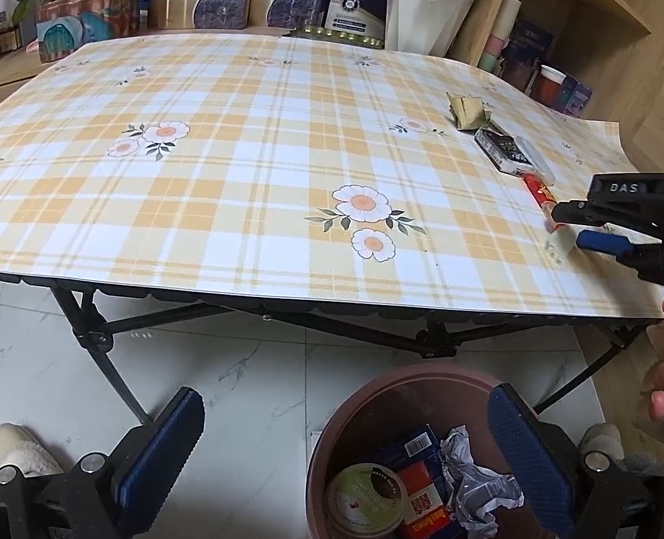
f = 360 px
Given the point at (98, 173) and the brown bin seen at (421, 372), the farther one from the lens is the brown bin seen at (421, 372).
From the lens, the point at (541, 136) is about 0.458 m away.
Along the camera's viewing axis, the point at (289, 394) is 0.636 m out.
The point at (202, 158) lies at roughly 0.238 m from the camera.
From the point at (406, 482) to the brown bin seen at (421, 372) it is 0.135 m.
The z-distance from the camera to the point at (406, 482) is 0.342 m.
